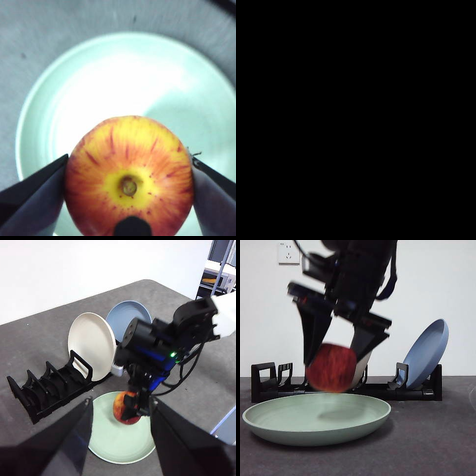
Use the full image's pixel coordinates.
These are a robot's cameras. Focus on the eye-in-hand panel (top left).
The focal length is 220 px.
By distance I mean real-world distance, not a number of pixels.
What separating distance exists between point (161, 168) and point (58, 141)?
14.0cm

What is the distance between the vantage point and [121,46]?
202mm

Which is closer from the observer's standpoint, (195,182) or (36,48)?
(195,182)

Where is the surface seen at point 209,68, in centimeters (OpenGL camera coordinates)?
(7.8, 4.2, -18.7)

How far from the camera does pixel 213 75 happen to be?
18.7 cm

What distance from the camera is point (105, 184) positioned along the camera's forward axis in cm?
10.1

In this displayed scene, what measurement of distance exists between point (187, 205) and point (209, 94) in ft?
0.389

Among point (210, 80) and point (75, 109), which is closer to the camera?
point (210, 80)

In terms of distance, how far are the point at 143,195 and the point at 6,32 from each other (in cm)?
23.3

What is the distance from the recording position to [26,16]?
0.243 m

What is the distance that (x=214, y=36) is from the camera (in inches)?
8.16

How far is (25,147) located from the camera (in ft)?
0.681

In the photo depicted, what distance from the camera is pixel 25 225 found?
0.274ft

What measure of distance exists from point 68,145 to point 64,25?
12.4 centimetres

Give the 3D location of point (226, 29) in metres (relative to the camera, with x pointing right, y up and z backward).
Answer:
(0.103, 0.084, -0.206)

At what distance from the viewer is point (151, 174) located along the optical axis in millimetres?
101

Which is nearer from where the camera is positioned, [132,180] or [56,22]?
[132,180]
